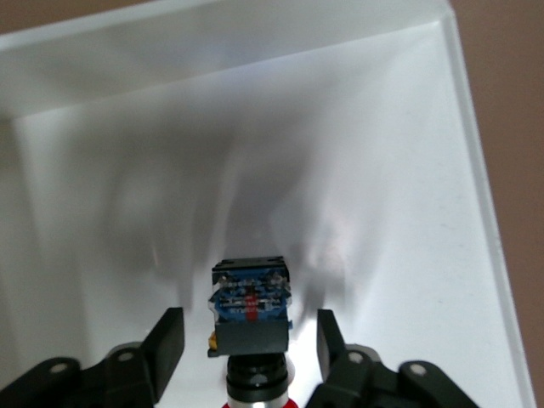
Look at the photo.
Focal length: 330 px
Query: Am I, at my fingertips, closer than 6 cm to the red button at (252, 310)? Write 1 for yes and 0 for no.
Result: 1
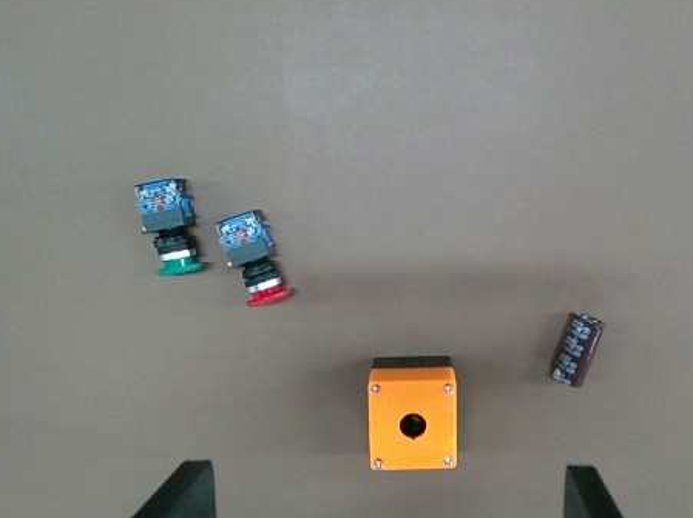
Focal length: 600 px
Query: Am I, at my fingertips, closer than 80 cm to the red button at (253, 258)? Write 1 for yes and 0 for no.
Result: 1
